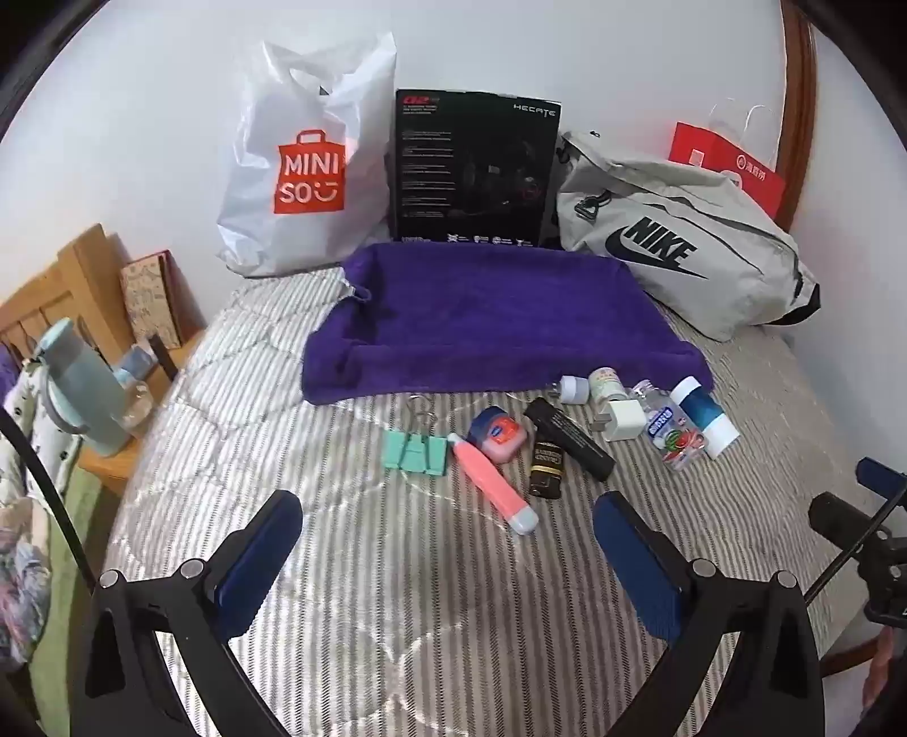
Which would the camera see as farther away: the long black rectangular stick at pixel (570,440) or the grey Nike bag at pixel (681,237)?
That's the grey Nike bag.

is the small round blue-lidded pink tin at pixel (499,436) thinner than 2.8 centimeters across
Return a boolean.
False

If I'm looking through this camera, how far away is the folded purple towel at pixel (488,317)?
Depth: 35.3 centimeters.

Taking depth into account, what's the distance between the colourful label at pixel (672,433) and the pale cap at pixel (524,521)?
They're about 14.1 centimeters apart.

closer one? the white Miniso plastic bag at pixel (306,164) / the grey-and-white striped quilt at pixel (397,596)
The grey-and-white striped quilt is in front.

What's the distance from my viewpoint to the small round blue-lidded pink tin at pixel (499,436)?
Looks like 23.8 centimeters.

